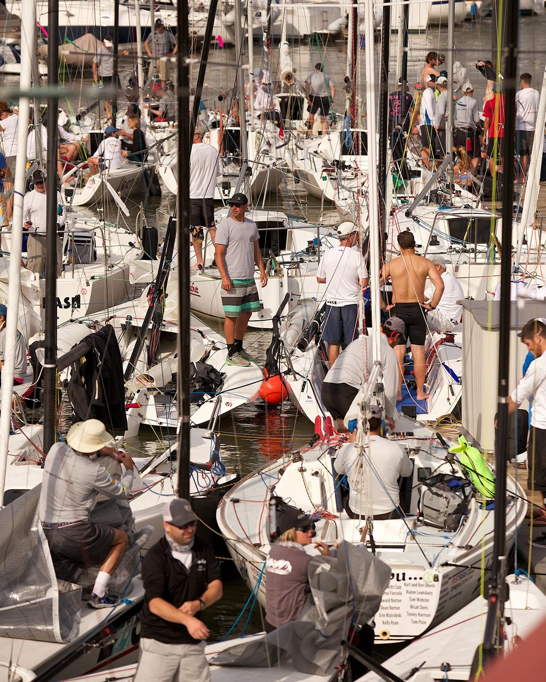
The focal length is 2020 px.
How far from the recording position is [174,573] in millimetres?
8773

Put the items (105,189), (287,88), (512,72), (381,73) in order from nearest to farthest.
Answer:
1. (512,72)
2. (381,73)
3. (105,189)
4. (287,88)

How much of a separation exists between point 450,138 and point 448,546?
21.0 m

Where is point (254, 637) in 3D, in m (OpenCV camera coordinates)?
(-0.10, 1.57, 10.66)

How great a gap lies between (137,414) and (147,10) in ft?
130

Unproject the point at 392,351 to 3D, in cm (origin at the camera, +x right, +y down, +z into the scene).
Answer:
(92, 8, 1554)

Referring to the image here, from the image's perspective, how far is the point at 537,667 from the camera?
2.72 metres

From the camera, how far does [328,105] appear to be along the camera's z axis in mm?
44281

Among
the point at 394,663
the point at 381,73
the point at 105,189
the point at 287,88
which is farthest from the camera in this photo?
the point at 287,88

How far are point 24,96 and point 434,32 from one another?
5440 cm

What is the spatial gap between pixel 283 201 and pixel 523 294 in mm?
17429

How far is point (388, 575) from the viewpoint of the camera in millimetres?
10977

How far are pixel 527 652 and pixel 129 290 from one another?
72.8ft

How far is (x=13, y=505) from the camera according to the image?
11359 millimetres

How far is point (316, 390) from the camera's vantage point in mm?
18109

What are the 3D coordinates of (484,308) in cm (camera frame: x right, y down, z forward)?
(171, -26, 1634)

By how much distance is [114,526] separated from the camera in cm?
1189

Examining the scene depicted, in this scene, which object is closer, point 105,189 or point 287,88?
point 105,189

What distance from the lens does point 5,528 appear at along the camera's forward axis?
1117cm

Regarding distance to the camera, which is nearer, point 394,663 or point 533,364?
point 394,663

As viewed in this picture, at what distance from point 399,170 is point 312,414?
13.5 meters

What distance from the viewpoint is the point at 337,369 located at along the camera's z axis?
52.5ft

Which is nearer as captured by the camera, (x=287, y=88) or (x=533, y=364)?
(x=533, y=364)
